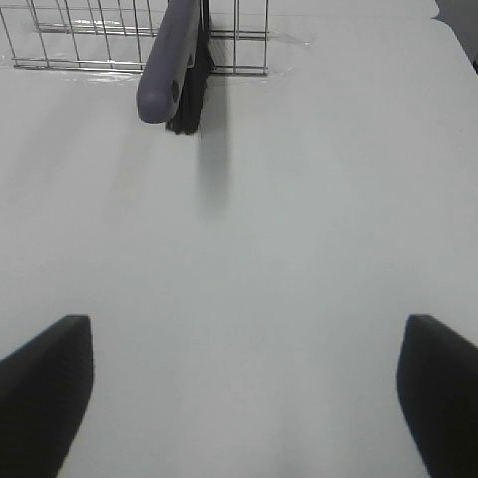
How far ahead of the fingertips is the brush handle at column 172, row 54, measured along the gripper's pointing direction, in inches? 11.9in.
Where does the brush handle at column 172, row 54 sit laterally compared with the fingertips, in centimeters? Left 5.1cm.
